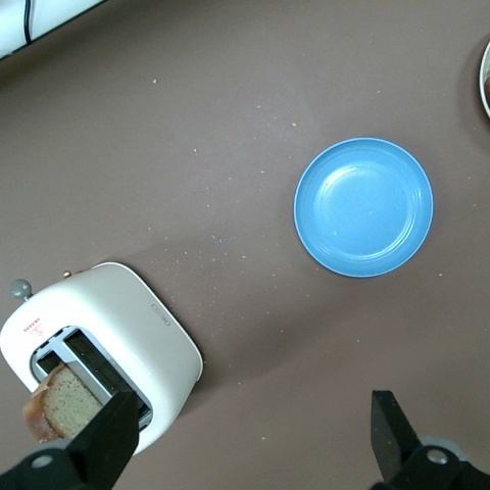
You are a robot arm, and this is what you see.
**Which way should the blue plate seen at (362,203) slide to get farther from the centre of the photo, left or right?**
right

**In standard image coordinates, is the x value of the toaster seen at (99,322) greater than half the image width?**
no

